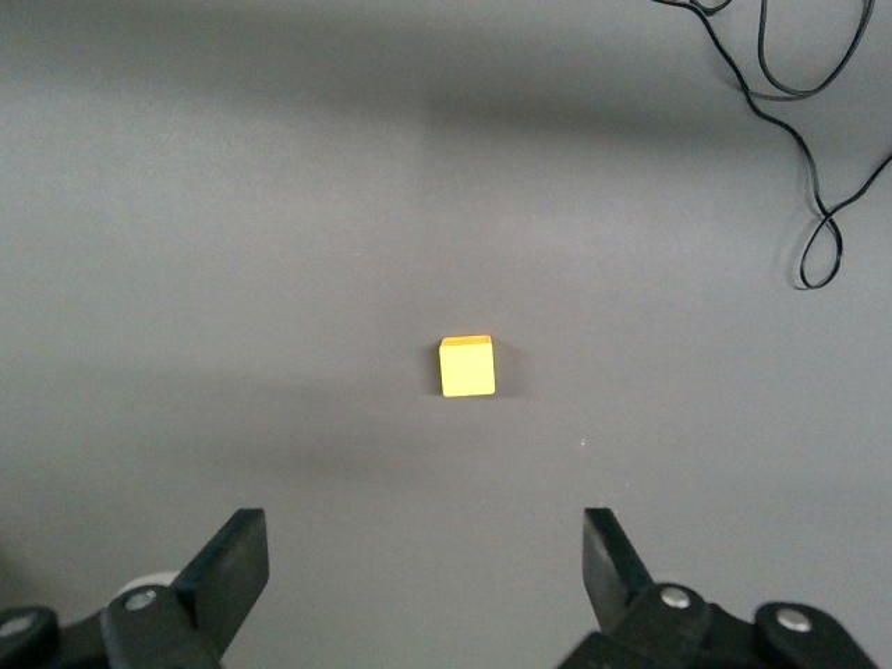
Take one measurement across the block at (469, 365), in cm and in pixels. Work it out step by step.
Physical size ~ 5.1 cm
Edge pixels: (440, 368), (494, 364)
Apparent size = sqrt((494 - 440)**2 + (368 - 364)**2) = 54 px
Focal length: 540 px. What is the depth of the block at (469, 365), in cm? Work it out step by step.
Depth = focal length * physical size / apparent size = 540 * 5.1 / 54 = 51.0 cm
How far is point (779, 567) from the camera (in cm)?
58.6
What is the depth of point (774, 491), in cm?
57.3
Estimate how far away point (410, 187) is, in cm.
53.9
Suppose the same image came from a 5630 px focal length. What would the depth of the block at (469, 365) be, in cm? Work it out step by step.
Depth = focal length * physical size / apparent size = 5630 * 5.1 / 54 = 531.7 cm
